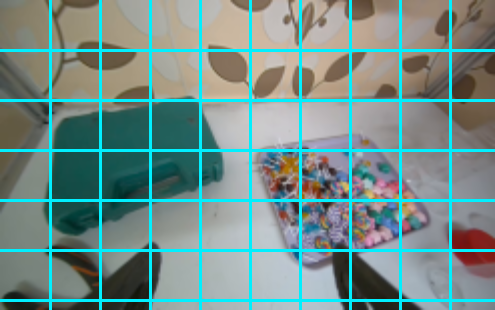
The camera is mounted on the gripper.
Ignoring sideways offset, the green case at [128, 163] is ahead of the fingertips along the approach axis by 17.4 cm.
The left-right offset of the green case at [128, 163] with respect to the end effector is 18.6 cm left.
